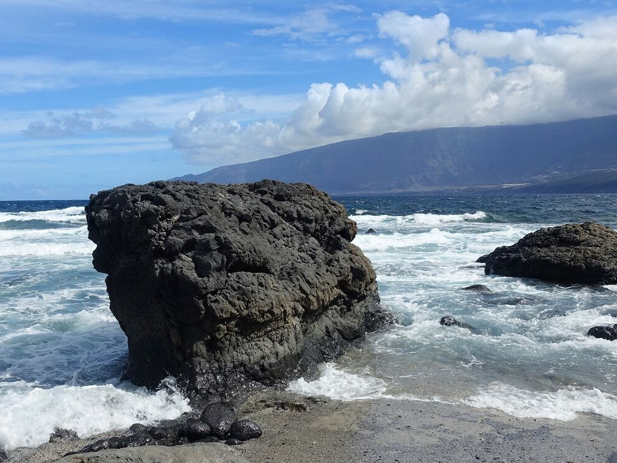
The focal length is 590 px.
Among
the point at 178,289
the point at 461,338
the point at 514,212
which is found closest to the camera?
the point at 178,289

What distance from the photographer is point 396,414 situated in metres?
7.22

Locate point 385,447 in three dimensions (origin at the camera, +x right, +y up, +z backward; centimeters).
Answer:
(83, -233, -635)

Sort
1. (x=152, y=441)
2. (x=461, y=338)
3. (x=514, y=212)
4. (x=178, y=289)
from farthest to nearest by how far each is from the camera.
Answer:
(x=514, y=212) → (x=461, y=338) → (x=178, y=289) → (x=152, y=441)

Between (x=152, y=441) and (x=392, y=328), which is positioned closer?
(x=152, y=441)

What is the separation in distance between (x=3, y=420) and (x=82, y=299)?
8046 millimetres

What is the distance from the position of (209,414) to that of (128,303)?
9.09ft

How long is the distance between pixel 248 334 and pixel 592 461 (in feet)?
15.3

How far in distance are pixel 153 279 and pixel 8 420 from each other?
2.47 m

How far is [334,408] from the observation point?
7.51 meters

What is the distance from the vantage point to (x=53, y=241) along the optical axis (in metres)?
30.6

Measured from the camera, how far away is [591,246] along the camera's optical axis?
54.9 feet

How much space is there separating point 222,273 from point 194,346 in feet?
3.56

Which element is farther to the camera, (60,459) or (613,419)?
(613,419)

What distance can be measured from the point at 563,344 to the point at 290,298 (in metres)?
4.88

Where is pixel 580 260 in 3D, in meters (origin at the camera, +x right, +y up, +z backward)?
(7.49, -0.81, -16.13)

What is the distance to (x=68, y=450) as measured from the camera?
6.56 metres

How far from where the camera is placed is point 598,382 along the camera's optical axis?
825 cm

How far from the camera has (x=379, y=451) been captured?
6272 mm

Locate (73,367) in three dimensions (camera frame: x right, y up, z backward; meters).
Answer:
(-3.77, -2.18, -9.58)

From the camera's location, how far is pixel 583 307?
13126 millimetres

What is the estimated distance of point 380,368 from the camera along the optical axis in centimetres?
906

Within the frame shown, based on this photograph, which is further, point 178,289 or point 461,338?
point 461,338
